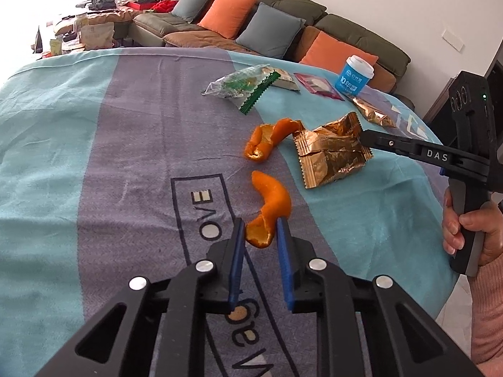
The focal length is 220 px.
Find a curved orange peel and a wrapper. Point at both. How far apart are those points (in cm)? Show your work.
Curved orange peel: pixel (260, 230), depth ≈ 12.5 cm
Wrapper: pixel (330, 151), depth ≈ 19.0 cm
Gap in the image plane ≈ 8.0 cm
Depth gap = 19.0 − 12.5 = 6.5 cm
Distance = √(gap in the image plane² + depth gap²) = √(8.0² + 6.5²) = 10.3 cm
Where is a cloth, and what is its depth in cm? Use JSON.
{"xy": [93, 150], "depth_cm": 13.5}
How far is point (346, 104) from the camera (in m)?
0.35
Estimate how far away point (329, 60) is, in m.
1.18
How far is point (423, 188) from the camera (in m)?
0.26
